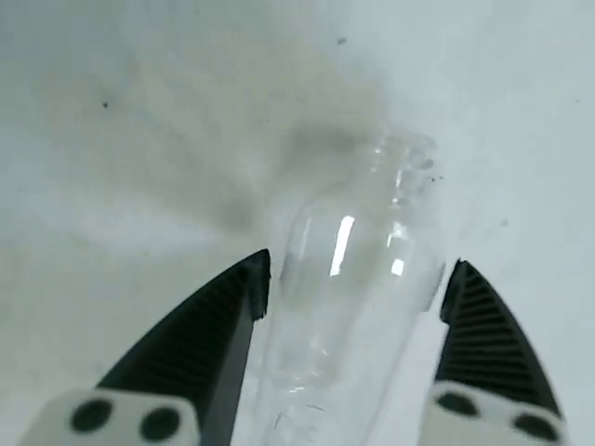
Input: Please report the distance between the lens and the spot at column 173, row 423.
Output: 73 millimeters
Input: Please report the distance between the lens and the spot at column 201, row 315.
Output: 104 millimeters
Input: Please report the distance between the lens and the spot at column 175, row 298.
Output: 136 millimeters
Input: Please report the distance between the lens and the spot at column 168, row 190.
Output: 121 millimeters
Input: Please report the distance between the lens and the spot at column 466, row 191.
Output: 129 millimeters
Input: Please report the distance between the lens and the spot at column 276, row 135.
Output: 116 millimeters
